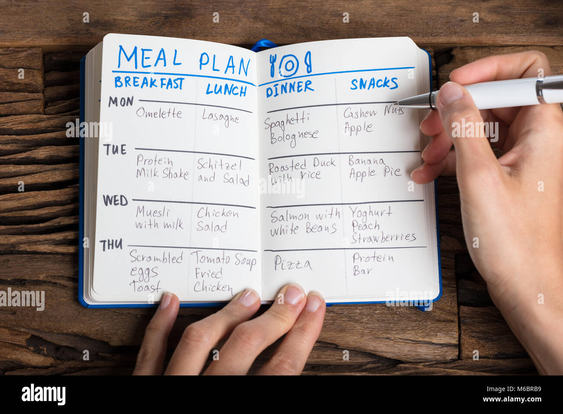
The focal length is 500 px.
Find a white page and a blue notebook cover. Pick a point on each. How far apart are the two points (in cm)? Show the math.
White page: at (177, 171), depth ~ 26.0 cm
Blue notebook cover: at (205, 303), depth ~ 26.1 cm
Gap across the image ~ 7.1 cm
Depth gap = 26.1 - 26.0 = 0.1 cm
Straight-line distance = sqrt(gap across the image**2 + depth gap**2) = sqrt(7.1**2 + 0.1**2) = 7.1 cm
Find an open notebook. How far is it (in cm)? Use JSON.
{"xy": [253, 172], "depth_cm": 26.5}
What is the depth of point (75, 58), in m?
0.287
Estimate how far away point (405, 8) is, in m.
0.293
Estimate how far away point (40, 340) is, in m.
0.265
